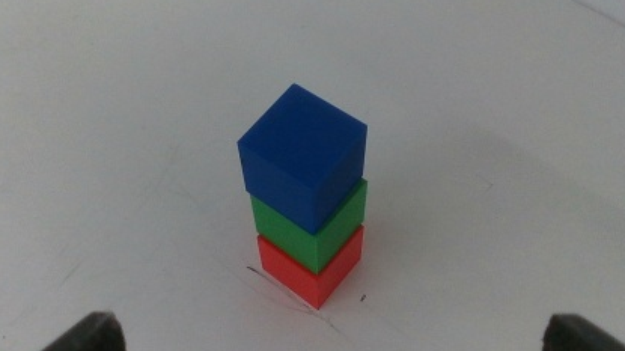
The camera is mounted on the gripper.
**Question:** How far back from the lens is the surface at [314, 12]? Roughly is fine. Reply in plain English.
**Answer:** Measured from the camera, the surface at [314, 12] is 59cm away.

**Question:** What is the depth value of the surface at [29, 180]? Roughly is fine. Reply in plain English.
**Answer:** The surface at [29, 180] lies at roughly 52cm from the camera.

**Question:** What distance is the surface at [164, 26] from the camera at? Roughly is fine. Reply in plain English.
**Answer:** Seen from the camera, the surface at [164, 26] lies at a depth of 59cm.

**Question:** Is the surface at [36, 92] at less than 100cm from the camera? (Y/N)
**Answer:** Y.

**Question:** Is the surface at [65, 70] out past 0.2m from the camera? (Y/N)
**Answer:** Y.

